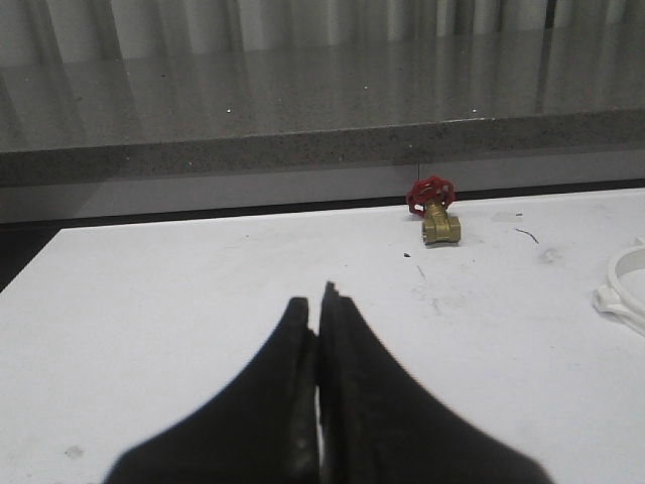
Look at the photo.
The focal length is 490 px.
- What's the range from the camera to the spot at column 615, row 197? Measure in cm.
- About 55.3cm from the camera.
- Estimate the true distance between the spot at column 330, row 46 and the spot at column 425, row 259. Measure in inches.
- I'd say 29.3in.
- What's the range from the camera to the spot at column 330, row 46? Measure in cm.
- It's roughly 107.9cm from the lens.
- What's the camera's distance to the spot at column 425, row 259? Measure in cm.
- The camera is 46.5cm from the spot at column 425, row 259.
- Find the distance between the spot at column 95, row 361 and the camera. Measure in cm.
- Close to 37.1cm.
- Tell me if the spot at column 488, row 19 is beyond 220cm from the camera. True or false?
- false
